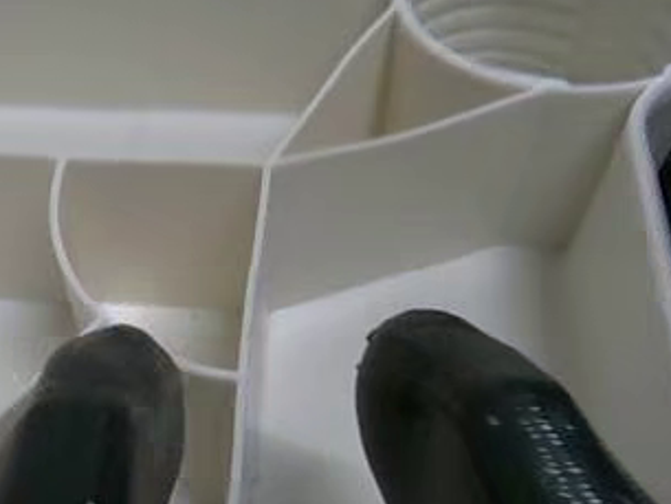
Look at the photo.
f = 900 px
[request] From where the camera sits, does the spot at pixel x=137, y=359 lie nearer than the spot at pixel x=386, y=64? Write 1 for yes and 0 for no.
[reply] 1
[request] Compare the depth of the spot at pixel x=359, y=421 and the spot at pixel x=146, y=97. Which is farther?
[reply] the spot at pixel x=146, y=97
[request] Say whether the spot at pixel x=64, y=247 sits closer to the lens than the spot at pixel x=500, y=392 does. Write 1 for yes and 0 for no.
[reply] 0
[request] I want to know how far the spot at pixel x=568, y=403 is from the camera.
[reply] 75 millimeters
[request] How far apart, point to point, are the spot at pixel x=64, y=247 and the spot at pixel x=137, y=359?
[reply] 84 millimeters
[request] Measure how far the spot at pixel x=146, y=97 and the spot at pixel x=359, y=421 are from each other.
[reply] 102 millimeters
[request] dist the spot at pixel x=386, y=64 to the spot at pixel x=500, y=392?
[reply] 106 millimeters
